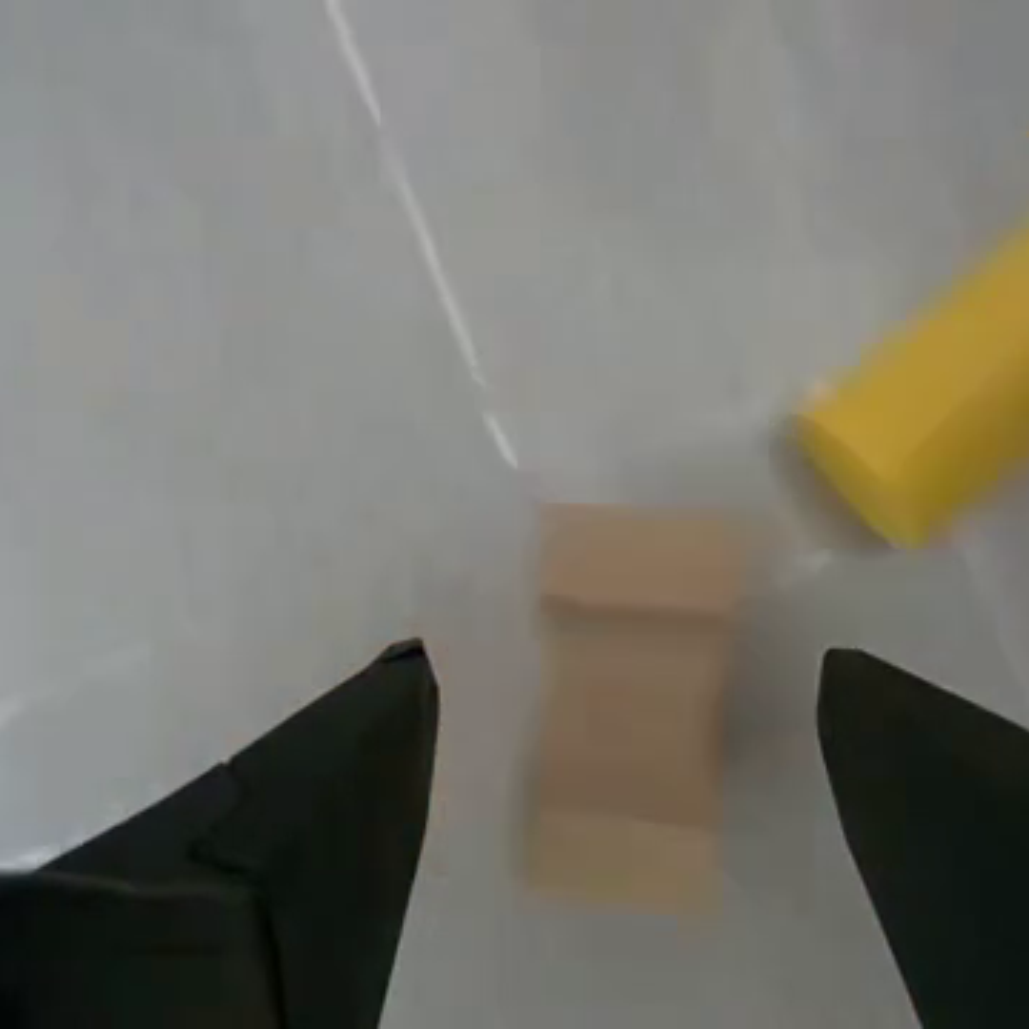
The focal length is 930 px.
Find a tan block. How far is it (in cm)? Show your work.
Position in the image: (630, 696)
Edges: (623, 902), (645, 509)
Size in pixels = sqrt((645 - 623)^2 + (902 - 509)^2) = 394 px
Actual size: about 6.2 cm
Distance = focal length * actual size / size in pixels = 930 * 6.2 / 394 = 14.6 cm
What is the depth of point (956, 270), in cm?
16.2
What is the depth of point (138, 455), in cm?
17.7
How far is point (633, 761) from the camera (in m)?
0.15
